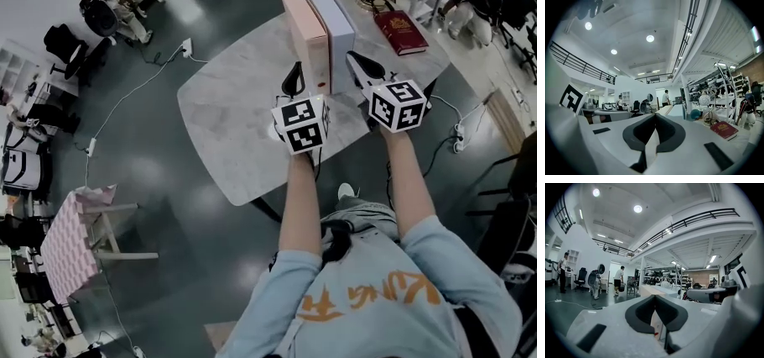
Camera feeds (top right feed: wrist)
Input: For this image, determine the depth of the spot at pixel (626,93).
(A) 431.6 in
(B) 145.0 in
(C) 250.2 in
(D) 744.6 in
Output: (B)
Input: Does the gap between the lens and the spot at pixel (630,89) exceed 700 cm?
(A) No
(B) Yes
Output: (A)
